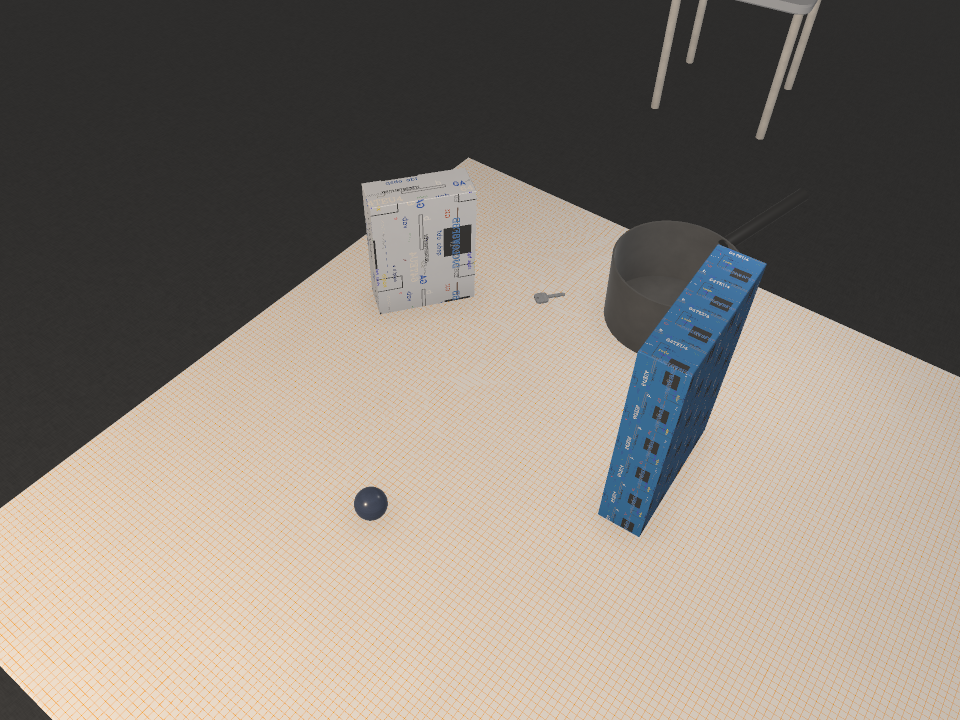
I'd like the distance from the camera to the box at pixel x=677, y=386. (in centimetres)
82.6cm
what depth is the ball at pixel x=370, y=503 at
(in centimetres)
101.4cm
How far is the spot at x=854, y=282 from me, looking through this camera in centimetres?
230.2cm
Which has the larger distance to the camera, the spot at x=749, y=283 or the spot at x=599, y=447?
the spot at x=599, y=447
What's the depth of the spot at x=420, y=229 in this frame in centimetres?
119.3cm
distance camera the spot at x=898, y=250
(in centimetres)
240.2cm
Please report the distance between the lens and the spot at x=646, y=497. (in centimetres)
97.3cm
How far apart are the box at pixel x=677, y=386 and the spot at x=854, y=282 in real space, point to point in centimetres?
172.4cm
